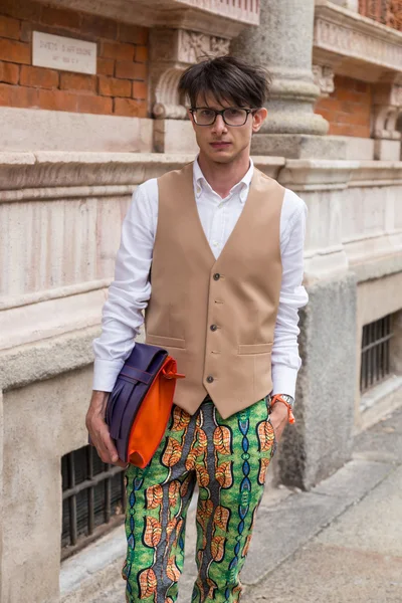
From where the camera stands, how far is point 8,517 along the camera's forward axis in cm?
338

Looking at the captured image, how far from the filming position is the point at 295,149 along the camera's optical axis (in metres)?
5.30

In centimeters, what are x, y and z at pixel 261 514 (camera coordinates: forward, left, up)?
(496, -30, -106)

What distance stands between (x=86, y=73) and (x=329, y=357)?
202cm

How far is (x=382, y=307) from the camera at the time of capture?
695 cm

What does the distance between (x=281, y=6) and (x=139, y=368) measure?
3349mm

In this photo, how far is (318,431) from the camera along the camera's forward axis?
5305 millimetres

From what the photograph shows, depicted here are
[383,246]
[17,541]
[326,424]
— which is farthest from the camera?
[383,246]

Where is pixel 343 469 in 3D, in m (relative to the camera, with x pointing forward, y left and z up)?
(5.66, -0.81, -0.95)

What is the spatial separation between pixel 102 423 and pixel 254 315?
49cm

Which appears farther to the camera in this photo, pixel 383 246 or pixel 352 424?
pixel 383 246

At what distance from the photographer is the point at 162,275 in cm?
261

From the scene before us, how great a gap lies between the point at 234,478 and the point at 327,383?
111 inches

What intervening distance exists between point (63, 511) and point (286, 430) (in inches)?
60.1

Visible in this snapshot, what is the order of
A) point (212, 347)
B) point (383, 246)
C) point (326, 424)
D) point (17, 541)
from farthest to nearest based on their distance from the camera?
point (383, 246) → point (326, 424) → point (17, 541) → point (212, 347)

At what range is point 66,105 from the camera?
13.9 ft

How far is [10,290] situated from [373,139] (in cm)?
505

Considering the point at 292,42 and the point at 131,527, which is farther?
the point at 292,42

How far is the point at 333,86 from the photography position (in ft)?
21.9

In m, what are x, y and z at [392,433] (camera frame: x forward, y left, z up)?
(6.54, -1.25, -0.86)

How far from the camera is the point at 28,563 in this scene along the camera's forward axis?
3.49m

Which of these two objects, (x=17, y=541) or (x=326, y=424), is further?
(x=326, y=424)

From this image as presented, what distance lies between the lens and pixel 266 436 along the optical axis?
2658 millimetres
